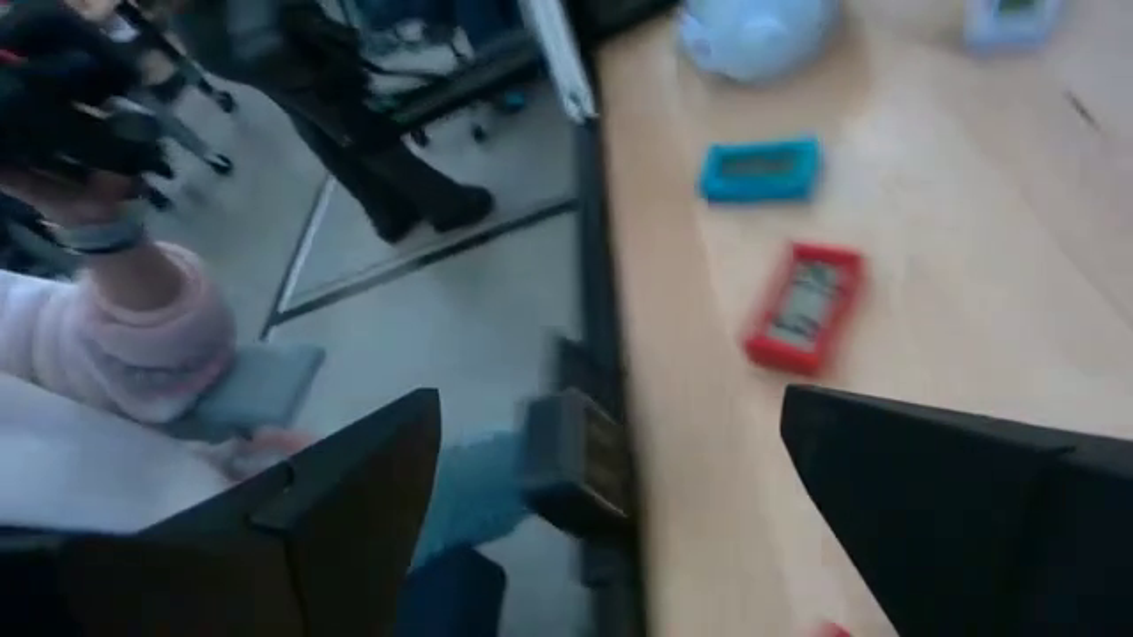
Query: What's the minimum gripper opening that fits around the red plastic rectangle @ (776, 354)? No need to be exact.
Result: Measured across, the red plastic rectangle @ (776, 354) comes to 3 centimetres.
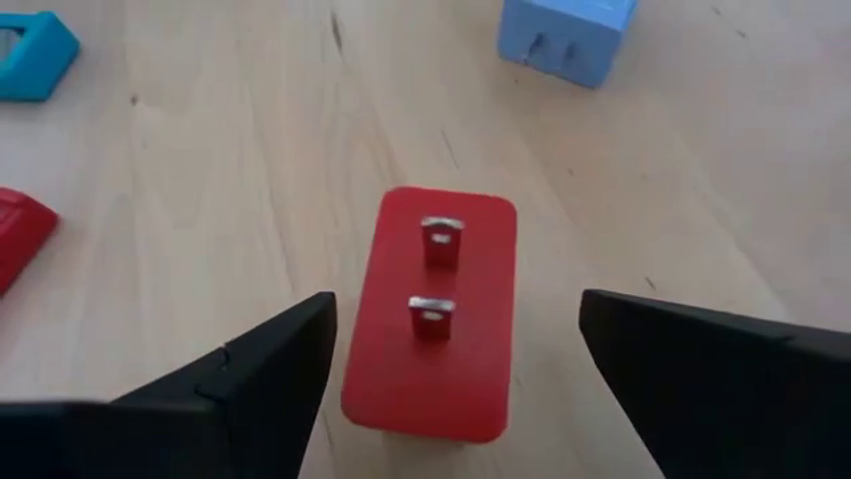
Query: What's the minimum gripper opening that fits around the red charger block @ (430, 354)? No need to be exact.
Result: Measured across, the red charger block @ (430, 354) comes to 3 centimetres.
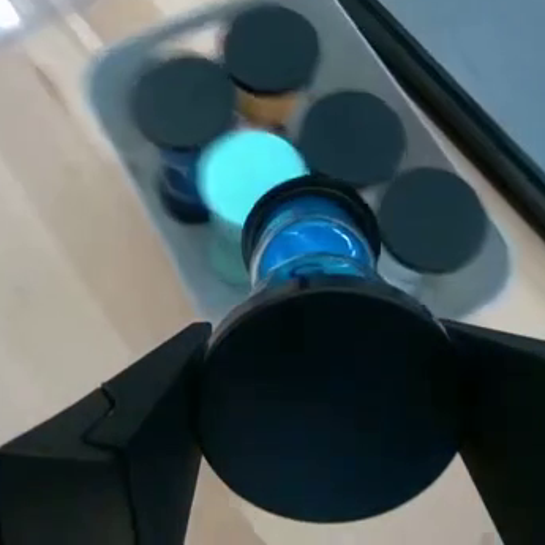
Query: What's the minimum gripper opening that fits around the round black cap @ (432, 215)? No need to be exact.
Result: Measured across, the round black cap @ (432, 215) comes to 4 centimetres.
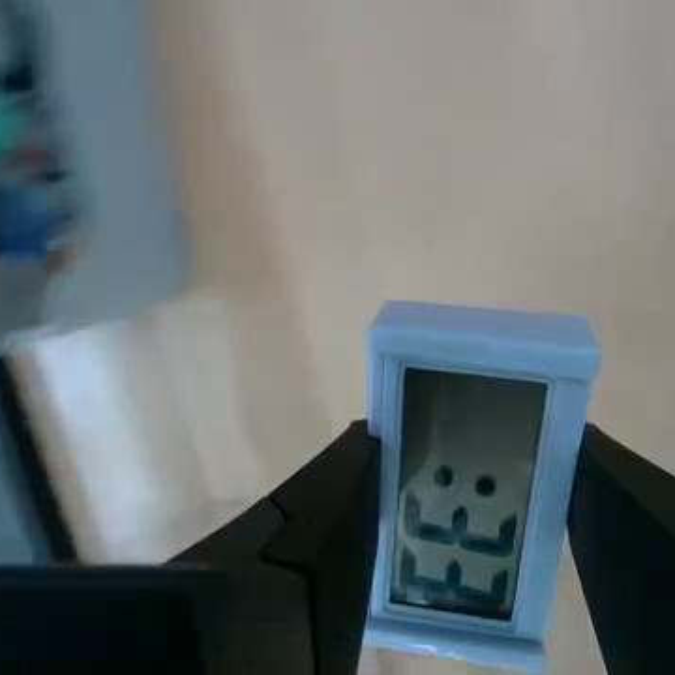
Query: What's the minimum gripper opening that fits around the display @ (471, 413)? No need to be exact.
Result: Measured across, the display @ (471, 413) comes to 2 centimetres.
